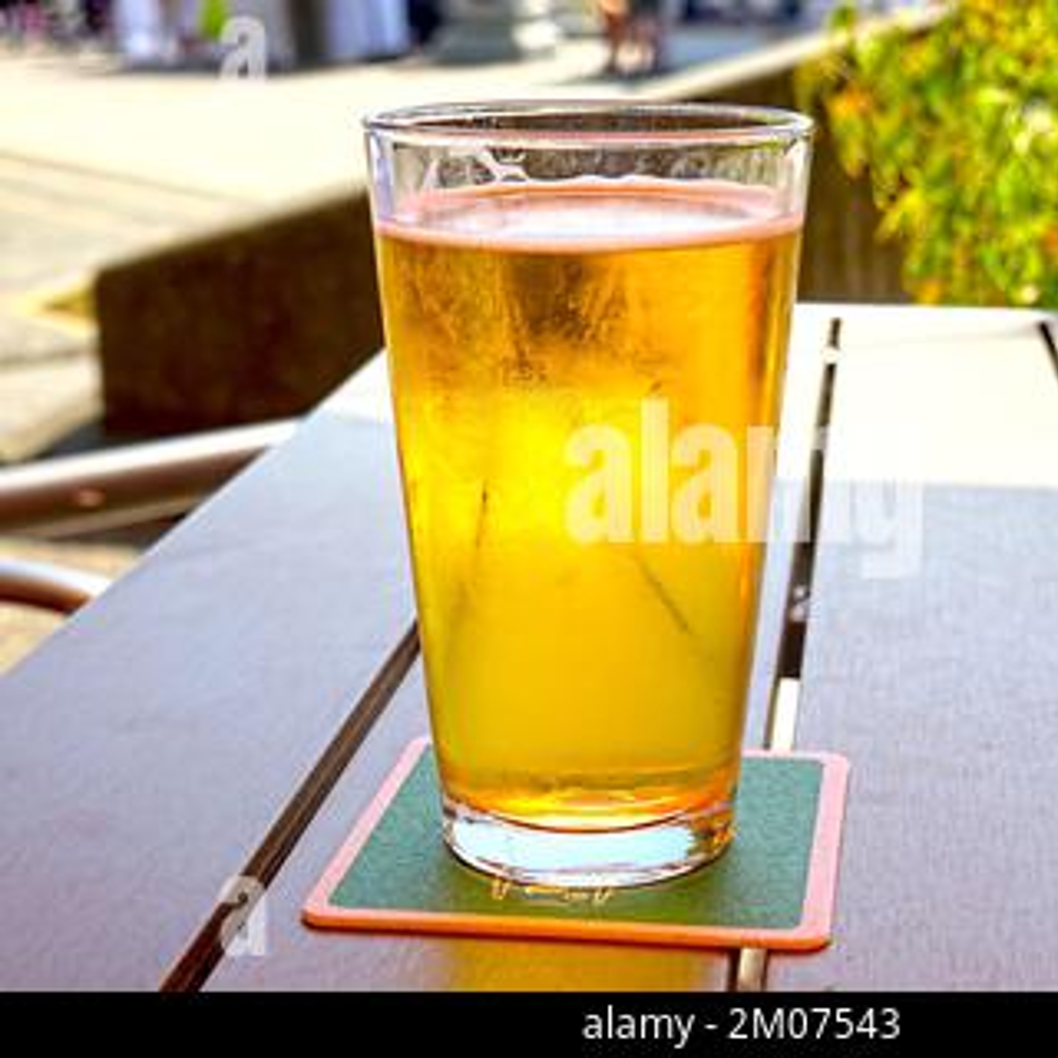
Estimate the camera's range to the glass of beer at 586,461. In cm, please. 60.5 cm
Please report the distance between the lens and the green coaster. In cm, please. 62.0 cm
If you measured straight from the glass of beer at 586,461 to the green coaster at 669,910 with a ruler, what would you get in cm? 8.8 cm
